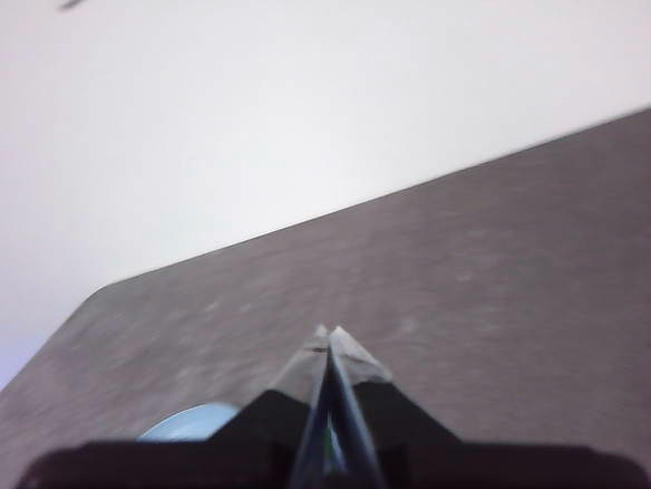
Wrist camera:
Prompt: What's the depth of point column 115, row 200 in this frame?
Options: 971 mm | 544 mm | 305 mm | 1733 mm
Response: 971 mm

Prompt: What's the length of the vector from point column 493, row 172 to the plate at column 187, row 422?
Options: 313 mm | 525 mm
Response: 525 mm

Prompt: Quick one: how much further out is point column 298, row 176 than point column 493, row 172?
Options: 132 mm | 573 mm | 275 mm
Response: 132 mm

Prompt: how much further back is point column 6, row 308 compared to point column 200, row 184
Options: 590 mm | 314 mm
Response: 314 mm

Prompt: What's the camera's distance to the plate at column 187, row 422?
Options: 324 mm | 552 mm
Response: 552 mm

Prompt: Give the depth of point column 530, row 248 relative to the camera.
Options: 825 mm | 1852 mm | 551 mm | 1236 mm
Response: 551 mm

Prompt: I'm checking: point column 619, row 21 further than 2000 mm from the camera?
Options: Yes | No
Response: No

